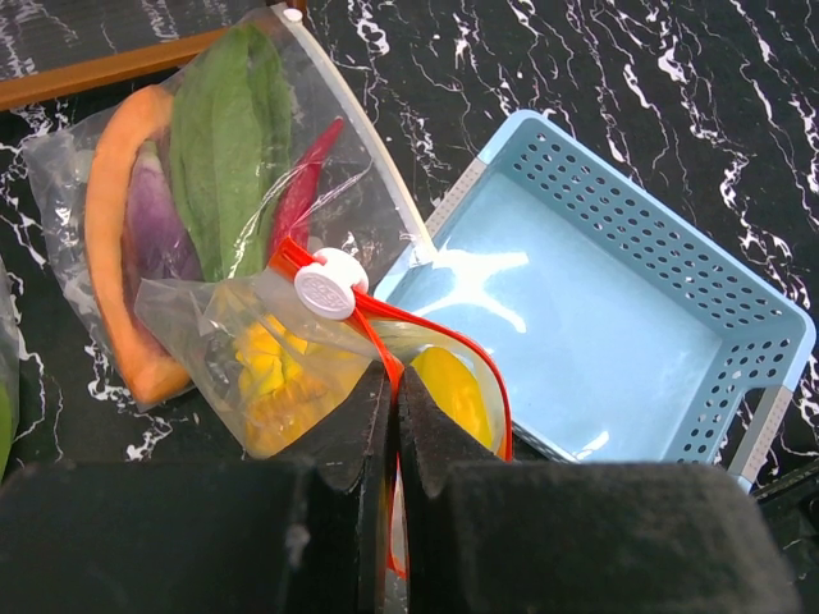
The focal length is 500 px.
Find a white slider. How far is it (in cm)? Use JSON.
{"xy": [325, 282], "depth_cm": 11.6}
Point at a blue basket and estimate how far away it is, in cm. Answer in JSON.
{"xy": [630, 335], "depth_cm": 44.9}
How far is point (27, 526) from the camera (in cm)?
3.0
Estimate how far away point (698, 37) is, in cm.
54.1
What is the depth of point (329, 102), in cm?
38.9
